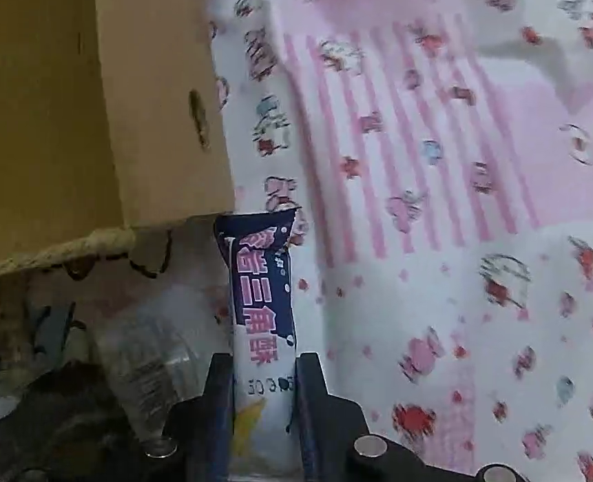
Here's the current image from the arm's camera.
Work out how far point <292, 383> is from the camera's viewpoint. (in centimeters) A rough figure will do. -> 11
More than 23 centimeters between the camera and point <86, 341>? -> no
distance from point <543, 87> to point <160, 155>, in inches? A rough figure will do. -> 6
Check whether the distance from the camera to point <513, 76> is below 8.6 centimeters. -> no
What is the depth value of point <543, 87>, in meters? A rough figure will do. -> 0.15
